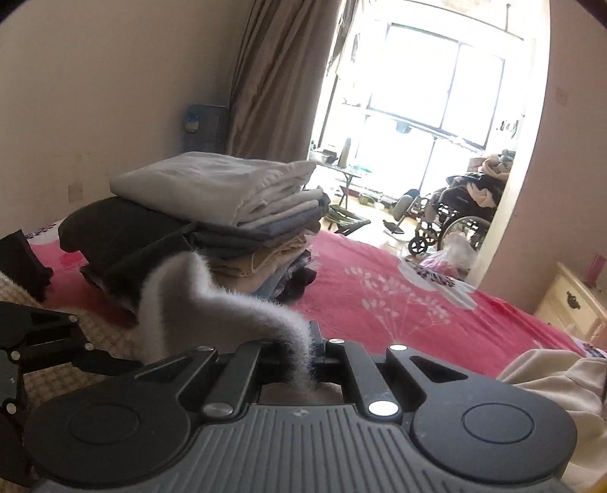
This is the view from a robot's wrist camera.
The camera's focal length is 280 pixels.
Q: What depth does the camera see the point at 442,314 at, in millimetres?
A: 449
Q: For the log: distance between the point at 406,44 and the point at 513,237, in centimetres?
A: 243.5
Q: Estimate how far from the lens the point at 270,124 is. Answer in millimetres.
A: 1418
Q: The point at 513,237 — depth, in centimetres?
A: 116.7
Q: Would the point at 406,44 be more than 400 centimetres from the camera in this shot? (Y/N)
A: N
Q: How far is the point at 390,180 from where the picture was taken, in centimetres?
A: 279.0
